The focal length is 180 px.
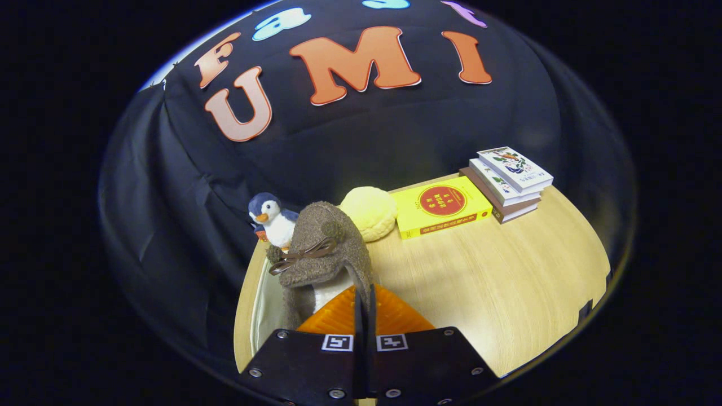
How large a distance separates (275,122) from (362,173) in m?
0.390

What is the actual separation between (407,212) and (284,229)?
0.360m

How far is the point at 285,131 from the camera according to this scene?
0.546m

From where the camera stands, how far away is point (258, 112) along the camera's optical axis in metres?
0.476

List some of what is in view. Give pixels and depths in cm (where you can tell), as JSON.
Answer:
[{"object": "light wooden table", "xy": [507, 282], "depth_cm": 27.7}, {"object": "black cloth wall", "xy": [169, 197]}, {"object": "thin brown lace bow", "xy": [323, 250]}, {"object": "round pale yellow plush ball", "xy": [369, 213], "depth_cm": 42.5}]

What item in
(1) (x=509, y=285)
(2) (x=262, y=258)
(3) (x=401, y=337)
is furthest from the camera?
(2) (x=262, y=258)

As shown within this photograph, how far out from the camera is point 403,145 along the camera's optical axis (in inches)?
23.54

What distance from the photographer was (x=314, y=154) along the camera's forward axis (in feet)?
2.033

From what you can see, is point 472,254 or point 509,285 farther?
point 472,254

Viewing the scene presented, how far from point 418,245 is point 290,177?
559mm

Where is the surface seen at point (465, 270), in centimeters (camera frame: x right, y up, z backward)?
(21.7, -15.0, -34.4)

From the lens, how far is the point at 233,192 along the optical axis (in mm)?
722

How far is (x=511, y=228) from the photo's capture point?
37.5 cm

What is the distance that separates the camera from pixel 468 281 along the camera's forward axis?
320 mm

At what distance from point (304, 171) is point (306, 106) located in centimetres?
28.6

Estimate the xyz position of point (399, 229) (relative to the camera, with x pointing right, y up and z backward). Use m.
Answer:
(0.083, -0.053, -0.451)

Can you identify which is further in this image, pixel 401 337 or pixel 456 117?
pixel 456 117

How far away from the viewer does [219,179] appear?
2.159ft
